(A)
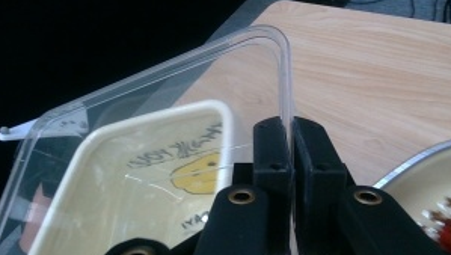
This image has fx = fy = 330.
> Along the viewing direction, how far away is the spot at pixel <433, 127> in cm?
From the lens, the spot at pixel <433, 127> is about 31.0 cm away.
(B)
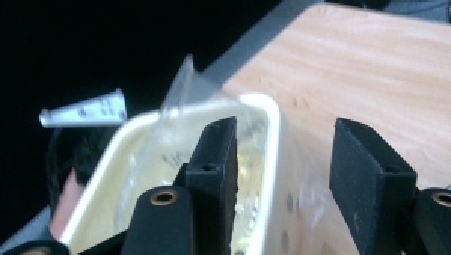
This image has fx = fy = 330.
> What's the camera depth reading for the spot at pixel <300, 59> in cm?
In camera coordinates, the spot at pixel <300, 59> has a depth of 48.2 cm.
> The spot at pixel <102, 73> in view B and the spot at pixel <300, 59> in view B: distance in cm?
Taking depth into account, the spot at pixel <102, 73> in view B and the spot at pixel <300, 59> in view B are 80.3 cm apart.
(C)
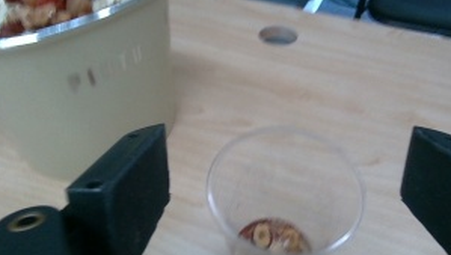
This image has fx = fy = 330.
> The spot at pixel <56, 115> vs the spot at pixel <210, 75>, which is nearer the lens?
Between the spot at pixel <56, 115> and the spot at pixel <210, 75>, the lens is nearest to the spot at pixel <56, 115>.
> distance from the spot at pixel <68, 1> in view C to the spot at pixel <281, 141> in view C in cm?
Going straight from the spot at pixel <68, 1> in view C to the spot at pixel <281, 141> in view C covers 17.1 cm.
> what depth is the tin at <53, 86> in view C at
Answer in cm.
The camera sees the tin at <53, 86> in view C at a depth of 19.9 cm.
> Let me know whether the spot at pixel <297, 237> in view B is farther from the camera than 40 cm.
no
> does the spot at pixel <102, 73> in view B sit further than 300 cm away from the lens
no
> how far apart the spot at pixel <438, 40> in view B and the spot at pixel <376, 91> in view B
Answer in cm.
As the crow flies, the spot at pixel <438, 40> in view B to the spot at pixel <376, 91> in view B is 10.5 cm.
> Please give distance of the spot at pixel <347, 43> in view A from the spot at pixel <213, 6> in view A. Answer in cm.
A straight line from the spot at pixel <347, 43> in view A to the spot at pixel <213, 6> in view A would be 100.0 cm long.
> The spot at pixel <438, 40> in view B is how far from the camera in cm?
The spot at pixel <438, 40> in view B is at a depth of 38.5 cm.
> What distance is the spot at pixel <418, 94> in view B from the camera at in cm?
The estimated depth of the spot at pixel <418, 94> in view B from the camera is 35.0 cm.
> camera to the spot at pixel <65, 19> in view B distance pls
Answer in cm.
The distance from the camera to the spot at pixel <65, 19> in view B is 97.8 cm.
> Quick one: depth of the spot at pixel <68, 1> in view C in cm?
Looking through the camera, the spot at pixel <68, 1> in view C is about 23.0 cm away.
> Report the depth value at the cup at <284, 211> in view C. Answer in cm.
The cup at <284, 211> in view C lies at roughly 21.6 cm from the camera.
